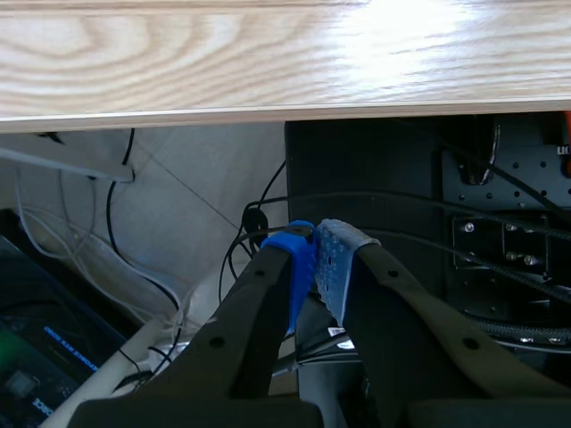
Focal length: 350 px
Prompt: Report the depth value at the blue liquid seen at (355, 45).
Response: I can't see the blue liquid here.

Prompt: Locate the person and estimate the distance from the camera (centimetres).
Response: I can't answer that: there isn't a person in the photo.

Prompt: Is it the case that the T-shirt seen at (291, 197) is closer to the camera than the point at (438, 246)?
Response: I don't see the T-shirt anywhere in the frame.

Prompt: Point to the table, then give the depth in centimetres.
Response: (178, 53), 12.5 centimeters

